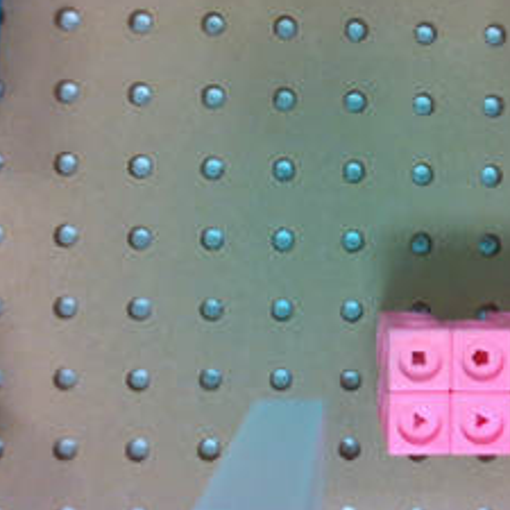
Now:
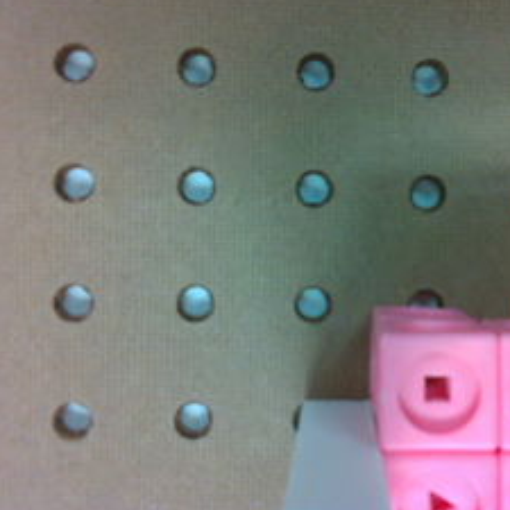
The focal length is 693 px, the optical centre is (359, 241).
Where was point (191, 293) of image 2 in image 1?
[279, 304]
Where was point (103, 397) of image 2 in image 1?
[228, 365]
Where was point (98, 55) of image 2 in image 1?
[226, 163]
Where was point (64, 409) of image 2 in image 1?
[204, 372]
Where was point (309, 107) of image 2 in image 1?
[350, 192]
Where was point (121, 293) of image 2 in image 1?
[238, 304]
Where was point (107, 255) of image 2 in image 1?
[231, 281]
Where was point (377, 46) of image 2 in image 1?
[390, 156]
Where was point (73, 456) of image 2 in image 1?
[210, 400]
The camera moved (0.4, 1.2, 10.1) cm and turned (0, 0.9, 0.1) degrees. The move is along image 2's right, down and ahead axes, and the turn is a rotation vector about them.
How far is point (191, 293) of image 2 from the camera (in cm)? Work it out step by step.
In image 1: (279, 304)
Lens distortion: small
Without the rotation = (279, 304) rotated by (0, -0.9, -0.1) degrees = (268, 304)
Disparity in x = 268 − 191 = 77 px
Pixels from centre = 268 − 359 = -91 px
Depth = (focal length × move right − pixels from centre × move ahead) / disparity = (693 × 0.4 − (-91) × 10.1) / 77 = (277.2 − (-919.1)) / 77 = 1196.3 / 77 = 15.5 cm
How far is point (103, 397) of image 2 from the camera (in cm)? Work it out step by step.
In image 1: (228, 365)
Lens distortion: small
Without the rotation = (228, 365) rotated by (0, -0.9, -0.1) degrees = (217, 366)
Disparity in x = 217 − 103 = 114 px
Pixels from centre = 217 − 359 = -142 px
Depth = (focal length × move right − pixels from centre × move ahead) / disparity = (693 × 0.4 − (-142) × 10.1) / 114 = (277.2 − (-1434.2)) / 114 = 1711.4 / 114 = 15.0 cm
